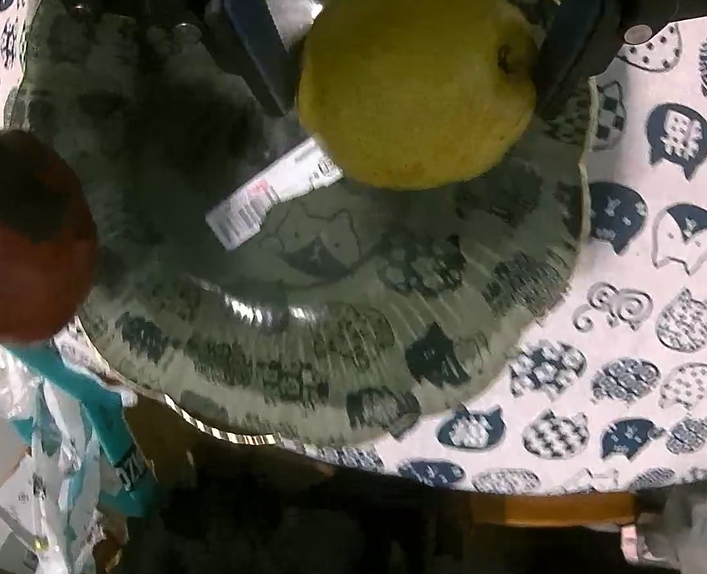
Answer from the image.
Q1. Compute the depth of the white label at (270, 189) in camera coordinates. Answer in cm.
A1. 17.4

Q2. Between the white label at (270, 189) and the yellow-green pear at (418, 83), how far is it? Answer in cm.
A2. 10.8

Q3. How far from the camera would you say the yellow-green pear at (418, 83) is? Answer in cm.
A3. 8.0

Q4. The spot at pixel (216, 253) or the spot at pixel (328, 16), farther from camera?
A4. spot at pixel (216, 253)

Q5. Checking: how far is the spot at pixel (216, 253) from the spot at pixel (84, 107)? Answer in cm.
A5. 10.5

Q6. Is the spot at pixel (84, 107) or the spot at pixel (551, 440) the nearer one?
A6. spot at pixel (84, 107)

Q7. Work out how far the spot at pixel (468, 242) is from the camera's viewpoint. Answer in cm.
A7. 17.2

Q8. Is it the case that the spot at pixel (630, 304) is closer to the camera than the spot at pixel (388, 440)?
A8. yep

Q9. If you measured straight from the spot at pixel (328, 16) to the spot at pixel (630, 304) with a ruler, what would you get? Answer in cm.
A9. 18.8

